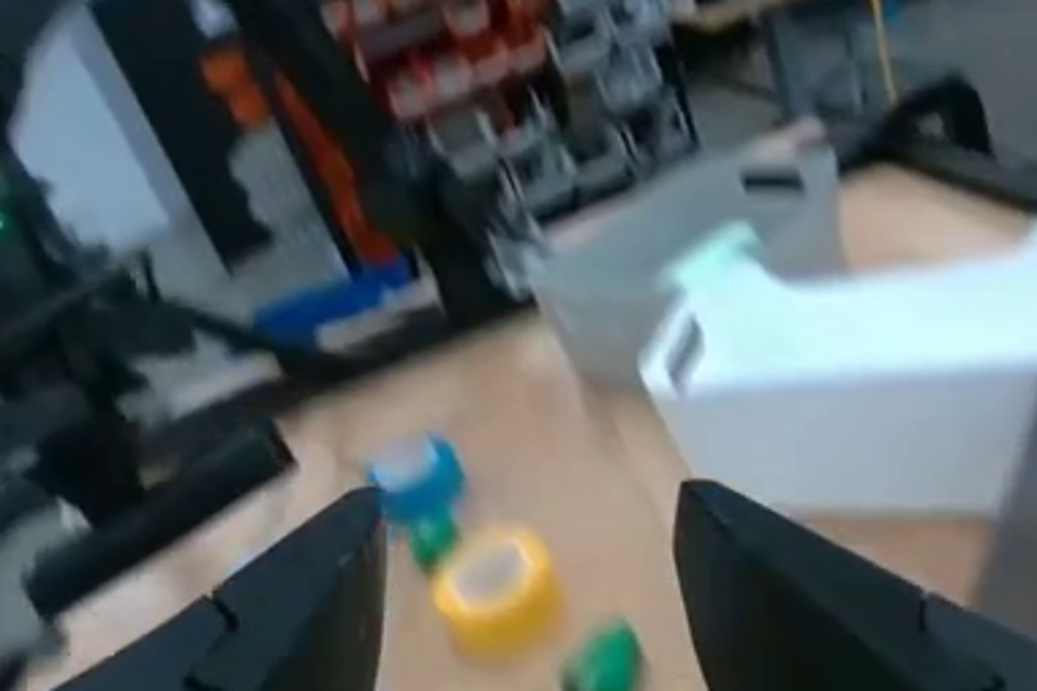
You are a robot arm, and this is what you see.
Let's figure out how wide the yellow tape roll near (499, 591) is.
Approximately 58 millimetres.
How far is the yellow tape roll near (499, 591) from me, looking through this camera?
Approximately 456 millimetres.
